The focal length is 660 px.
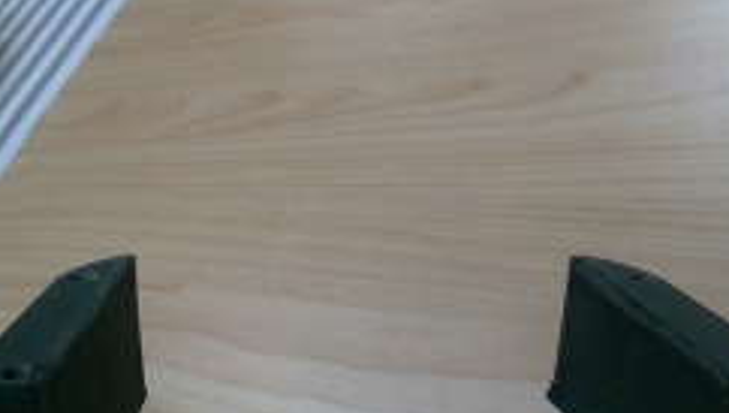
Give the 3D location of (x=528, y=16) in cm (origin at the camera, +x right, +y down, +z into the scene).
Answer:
(5.9, -6.9, 25.5)

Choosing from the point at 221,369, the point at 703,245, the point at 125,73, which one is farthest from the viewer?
the point at 125,73

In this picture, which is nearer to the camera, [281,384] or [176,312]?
[281,384]

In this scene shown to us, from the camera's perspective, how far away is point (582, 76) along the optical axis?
0.227 meters

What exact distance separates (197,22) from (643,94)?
0.728 ft

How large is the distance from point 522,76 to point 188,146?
0.444ft

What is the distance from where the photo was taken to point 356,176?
0.230 metres

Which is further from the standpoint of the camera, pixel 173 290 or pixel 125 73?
pixel 125 73

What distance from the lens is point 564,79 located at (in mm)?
229

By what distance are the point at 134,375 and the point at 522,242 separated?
128 mm

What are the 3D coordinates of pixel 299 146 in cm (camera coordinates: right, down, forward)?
(-2.5, -2.3, 25.0)

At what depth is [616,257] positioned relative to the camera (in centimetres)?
18.1

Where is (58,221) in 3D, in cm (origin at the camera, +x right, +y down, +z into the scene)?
(-13.3, 0.6, 27.2)

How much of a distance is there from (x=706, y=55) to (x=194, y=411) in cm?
19.1

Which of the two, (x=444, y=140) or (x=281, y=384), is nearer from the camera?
(x=281, y=384)

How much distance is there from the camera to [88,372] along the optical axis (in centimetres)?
7.6

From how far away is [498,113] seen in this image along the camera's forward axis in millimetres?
229

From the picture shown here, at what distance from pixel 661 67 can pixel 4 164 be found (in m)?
0.291

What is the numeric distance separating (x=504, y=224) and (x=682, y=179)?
0.048 metres

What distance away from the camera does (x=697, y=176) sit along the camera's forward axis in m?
0.190

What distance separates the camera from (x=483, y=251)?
7.66 inches

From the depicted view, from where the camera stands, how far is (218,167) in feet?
0.849

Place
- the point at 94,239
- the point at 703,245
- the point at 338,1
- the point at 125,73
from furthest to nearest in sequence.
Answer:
the point at 125,73, the point at 338,1, the point at 94,239, the point at 703,245
